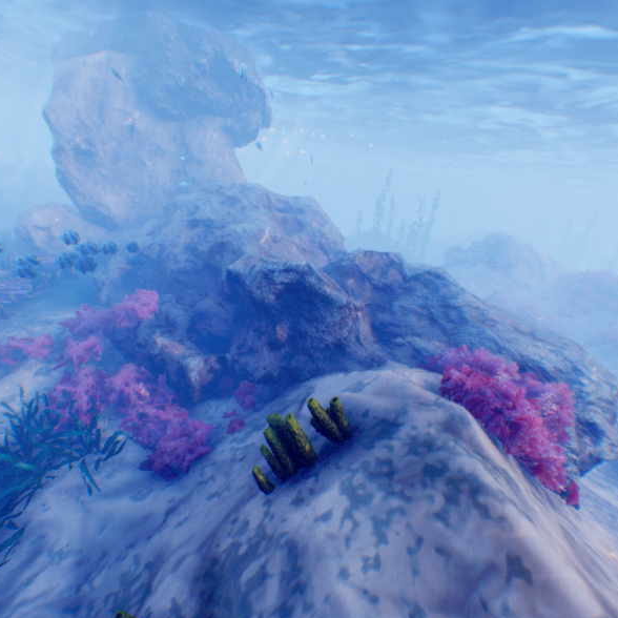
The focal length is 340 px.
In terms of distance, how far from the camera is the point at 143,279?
12207mm

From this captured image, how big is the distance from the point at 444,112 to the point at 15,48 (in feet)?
107

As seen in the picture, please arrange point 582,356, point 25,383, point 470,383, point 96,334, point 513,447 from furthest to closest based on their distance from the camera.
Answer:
point 96,334, point 25,383, point 582,356, point 470,383, point 513,447

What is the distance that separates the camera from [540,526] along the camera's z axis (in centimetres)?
286

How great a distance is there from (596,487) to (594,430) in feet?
7.83

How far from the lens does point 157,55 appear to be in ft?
53.6

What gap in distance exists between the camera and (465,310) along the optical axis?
8371mm

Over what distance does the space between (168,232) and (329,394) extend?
10.8 m

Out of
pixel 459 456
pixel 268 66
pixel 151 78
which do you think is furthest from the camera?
pixel 268 66

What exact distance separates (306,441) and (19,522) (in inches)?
205

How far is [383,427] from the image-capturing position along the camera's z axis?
383 centimetres

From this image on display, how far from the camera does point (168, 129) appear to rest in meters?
17.4

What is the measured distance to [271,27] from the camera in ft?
51.7

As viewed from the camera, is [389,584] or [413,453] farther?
[413,453]

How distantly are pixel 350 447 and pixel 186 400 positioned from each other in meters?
5.57

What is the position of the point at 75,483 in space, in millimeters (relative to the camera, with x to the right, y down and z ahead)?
(-4295, 3204, 6187)

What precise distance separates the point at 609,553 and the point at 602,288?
20641mm

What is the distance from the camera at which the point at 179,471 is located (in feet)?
21.0

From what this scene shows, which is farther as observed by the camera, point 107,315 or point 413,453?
point 107,315

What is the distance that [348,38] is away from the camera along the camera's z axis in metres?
15.7

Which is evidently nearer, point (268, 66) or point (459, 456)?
point (459, 456)

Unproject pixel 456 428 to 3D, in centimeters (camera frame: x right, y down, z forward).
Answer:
(158, 128, 365)

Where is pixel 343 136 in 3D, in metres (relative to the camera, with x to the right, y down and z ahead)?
(4.05, -20.75, 39.96)
